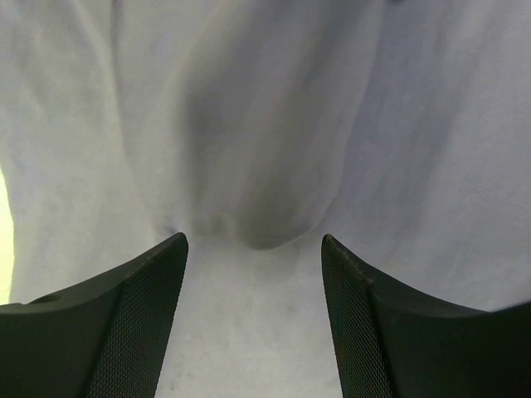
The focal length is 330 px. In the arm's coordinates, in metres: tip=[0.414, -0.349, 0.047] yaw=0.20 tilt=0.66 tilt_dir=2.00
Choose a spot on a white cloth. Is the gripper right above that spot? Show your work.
White cloth: at (255, 128)
Spot straight below the gripper: (263, 222)
Error right in the picture: about -0.002 m
Error up in the picture: about 0.048 m
Picture right, in the arm's axes = (cos(yaw), sin(yaw)) = (cos(0.20), sin(0.20)) = (0.980, 0.199)
Picture up, in the arm's axes = (-sin(yaw), cos(yaw)) = (-0.199, 0.980)
Move = error right * picture right + error up * picture up = -0.002 * (0.980, 0.199) + 0.048 * (-0.199, 0.980) = (-0.012, 0.047) m
New position = tip + move = (0.414, -0.349) + (-0.012, 0.047) = (0.402, -0.302) m
Length of the move = sqrt((-0.012)^2 + 0.047^2) = 0.049 m
Lined up (within 0.02 m)? 0.049 >= 0.02, so no
